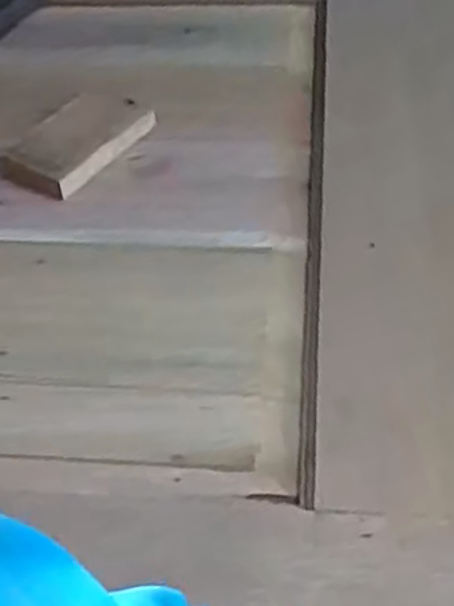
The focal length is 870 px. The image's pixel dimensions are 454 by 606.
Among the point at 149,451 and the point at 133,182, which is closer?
the point at 149,451

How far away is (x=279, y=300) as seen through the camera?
818 millimetres

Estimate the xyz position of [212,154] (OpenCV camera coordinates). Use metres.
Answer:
(-0.017, -0.156, 0.972)

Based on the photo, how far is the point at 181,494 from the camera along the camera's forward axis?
2.143ft

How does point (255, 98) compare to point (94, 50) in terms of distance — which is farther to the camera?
point (94, 50)

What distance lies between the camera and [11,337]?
0.781 metres

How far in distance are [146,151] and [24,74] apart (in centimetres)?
22.2

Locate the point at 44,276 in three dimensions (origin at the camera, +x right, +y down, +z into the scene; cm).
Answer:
(-17.5, -2.5, 84.1)

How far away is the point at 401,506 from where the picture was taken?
0.627 meters

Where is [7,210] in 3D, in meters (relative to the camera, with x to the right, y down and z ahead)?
(-0.232, -0.095, 0.933)

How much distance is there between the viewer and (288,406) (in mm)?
718

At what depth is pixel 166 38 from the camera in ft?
3.755

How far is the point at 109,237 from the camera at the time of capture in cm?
87.1

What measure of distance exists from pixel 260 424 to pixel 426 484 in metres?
0.138

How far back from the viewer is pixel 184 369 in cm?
74.2

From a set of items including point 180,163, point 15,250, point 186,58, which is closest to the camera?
point 15,250

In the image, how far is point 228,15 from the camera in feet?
3.845

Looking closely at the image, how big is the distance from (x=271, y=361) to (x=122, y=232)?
220mm

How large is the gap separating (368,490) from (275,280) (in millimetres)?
259

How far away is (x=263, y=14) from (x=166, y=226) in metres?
0.407

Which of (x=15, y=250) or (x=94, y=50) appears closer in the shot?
(x=15, y=250)

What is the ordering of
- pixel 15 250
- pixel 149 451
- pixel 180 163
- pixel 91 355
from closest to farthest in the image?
pixel 149 451 → pixel 91 355 → pixel 15 250 → pixel 180 163

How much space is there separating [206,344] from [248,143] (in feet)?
0.998
